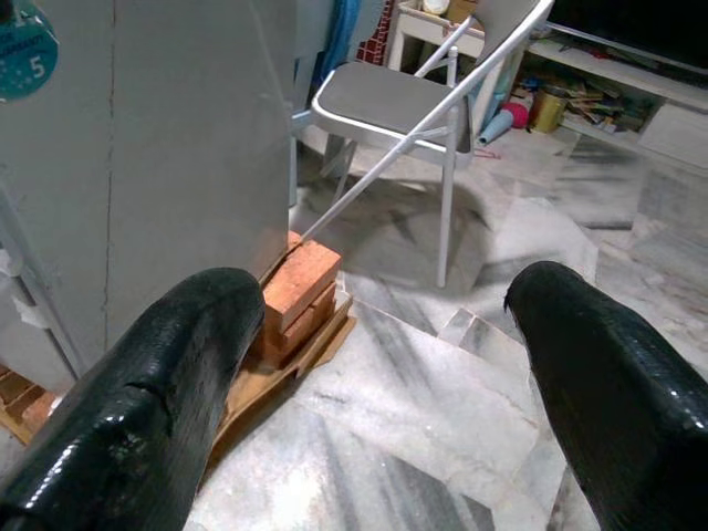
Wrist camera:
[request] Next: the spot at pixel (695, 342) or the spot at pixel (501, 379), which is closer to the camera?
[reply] The spot at pixel (501, 379)
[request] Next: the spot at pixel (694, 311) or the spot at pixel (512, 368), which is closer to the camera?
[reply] The spot at pixel (512, 368)
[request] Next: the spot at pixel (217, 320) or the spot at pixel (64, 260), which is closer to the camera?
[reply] The spot at pixel (217, 320)
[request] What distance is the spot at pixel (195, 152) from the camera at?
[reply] 52.0 centimetres
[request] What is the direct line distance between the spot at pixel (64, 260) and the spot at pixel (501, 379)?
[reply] 88.4 centimetres
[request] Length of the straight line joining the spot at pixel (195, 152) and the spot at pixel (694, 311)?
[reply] 138.6 centimetres
